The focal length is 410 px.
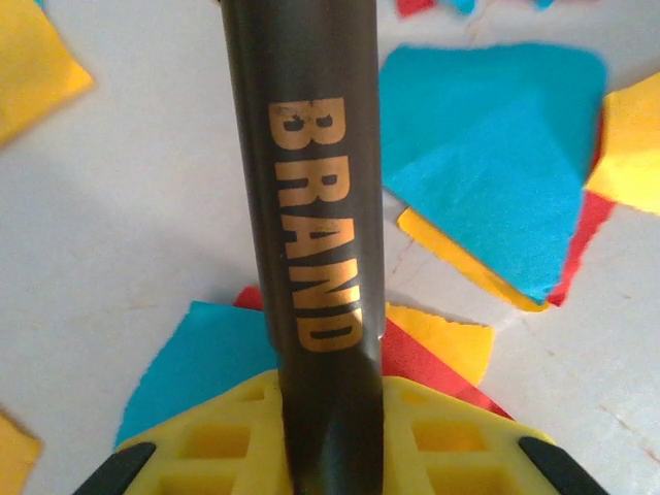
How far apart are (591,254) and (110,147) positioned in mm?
139

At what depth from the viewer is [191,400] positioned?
4.28 inches

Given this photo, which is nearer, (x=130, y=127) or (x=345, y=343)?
(x=345, y=343)

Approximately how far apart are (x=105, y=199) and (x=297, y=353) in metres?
0.07

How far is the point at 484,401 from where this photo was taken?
11.9 cm

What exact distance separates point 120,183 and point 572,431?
0.15 meters

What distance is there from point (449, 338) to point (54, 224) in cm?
11.3

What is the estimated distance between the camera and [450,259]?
0.12 metres

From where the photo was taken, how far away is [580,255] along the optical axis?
0.12m

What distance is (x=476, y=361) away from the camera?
0.391 feet

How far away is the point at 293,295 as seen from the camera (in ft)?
0.22

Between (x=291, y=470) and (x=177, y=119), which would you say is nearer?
(x=291, y=470)

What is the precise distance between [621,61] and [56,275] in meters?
0.17

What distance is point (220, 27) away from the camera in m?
0.11

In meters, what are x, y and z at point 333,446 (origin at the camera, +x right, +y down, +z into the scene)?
(0.001, 0.036, 0.073)

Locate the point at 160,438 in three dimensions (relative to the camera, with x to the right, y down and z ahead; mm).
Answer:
(-28, 32, 66)

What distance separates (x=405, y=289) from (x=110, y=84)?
9.6cm

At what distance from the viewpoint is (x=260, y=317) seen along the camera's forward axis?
0.353ft

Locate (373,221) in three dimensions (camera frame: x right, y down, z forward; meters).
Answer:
(0.007, -0.004, 0.068)

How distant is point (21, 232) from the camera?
0.10 metres
